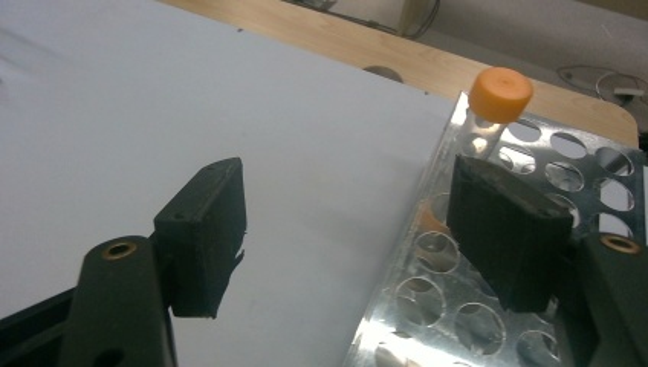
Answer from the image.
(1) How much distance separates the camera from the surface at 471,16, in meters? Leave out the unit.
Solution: 1.655
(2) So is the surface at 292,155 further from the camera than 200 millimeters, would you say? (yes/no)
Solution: yes
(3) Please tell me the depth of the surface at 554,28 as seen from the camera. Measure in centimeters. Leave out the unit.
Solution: 164.0
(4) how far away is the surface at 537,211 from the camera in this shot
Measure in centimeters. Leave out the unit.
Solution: 7.1
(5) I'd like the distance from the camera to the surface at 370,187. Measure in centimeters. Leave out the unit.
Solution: 24.7
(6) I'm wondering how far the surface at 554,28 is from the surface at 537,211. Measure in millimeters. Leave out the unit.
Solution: 2069
